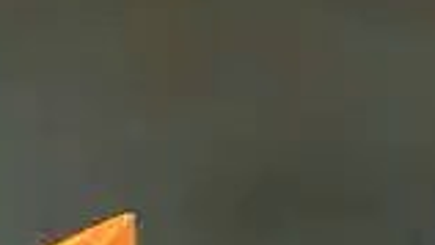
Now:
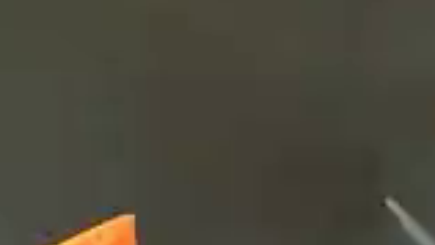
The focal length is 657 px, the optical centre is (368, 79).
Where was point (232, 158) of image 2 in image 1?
[292, 173]
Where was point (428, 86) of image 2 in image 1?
out of view
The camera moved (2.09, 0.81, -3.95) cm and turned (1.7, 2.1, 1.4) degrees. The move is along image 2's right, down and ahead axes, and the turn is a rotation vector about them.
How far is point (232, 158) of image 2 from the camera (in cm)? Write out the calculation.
Same point in image 1: (292, 173)
Lens distortion: small
Corrected for the turn = (292, 173) rotated by (-1.7, -2.1, -1.4) degrees = (270, 196)
Parallax in x = 270 - 232 = 38 px
Pixels from centre = 270 - 368 = -98 px
Depth = (focal length × move right - pixels from centre × move ahead) / parallax = (657 × 2.09 - (-98) × (-3.95)) / 38 = (1373.13 - 387.1) / 38 = 986.03 / 38 = 25.9 cm
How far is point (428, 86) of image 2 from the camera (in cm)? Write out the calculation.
Same point in image 1: out of view, so can't triangulate
Estimated depth ≈ 25.4 cm
